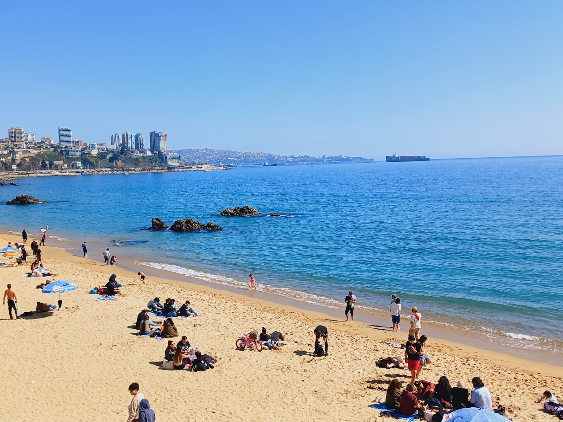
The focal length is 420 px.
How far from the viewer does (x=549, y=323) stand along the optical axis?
1826cm

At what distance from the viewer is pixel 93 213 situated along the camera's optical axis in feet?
195

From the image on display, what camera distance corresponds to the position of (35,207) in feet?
217

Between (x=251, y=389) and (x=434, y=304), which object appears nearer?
(x=251, y=389)

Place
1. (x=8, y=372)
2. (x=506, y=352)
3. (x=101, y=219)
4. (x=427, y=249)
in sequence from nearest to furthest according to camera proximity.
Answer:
1. (x=8, y=372)
2. (x=506, y=352)
3. (x=427, y=249)
4. (x=101, y=219)

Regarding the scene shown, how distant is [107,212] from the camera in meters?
60.6

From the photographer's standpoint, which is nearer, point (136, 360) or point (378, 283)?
point (136, 360)

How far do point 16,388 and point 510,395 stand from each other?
12.3 metres

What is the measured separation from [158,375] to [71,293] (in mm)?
10014

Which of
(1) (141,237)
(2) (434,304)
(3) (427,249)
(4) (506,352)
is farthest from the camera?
(1) (141,237)

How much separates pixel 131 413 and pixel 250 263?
21.1 meters

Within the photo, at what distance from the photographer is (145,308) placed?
1749 centimetres

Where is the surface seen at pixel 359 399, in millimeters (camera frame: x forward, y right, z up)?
(10440, 1866, -4571)

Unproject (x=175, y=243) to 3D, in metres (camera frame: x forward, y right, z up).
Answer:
(37.11, -9.44, -2.86)

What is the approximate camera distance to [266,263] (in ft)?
95.2

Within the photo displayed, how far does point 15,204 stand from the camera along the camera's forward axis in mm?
69481

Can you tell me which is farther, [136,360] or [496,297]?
[496,297]

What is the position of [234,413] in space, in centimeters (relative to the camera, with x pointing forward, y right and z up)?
(941, -106, -453)

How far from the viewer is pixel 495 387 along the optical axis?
1173cm

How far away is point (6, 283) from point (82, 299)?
5183 mm

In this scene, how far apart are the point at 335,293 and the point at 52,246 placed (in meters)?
25.3

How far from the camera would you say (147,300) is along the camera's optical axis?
18.8 m

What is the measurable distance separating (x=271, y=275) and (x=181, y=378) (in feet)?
49.8
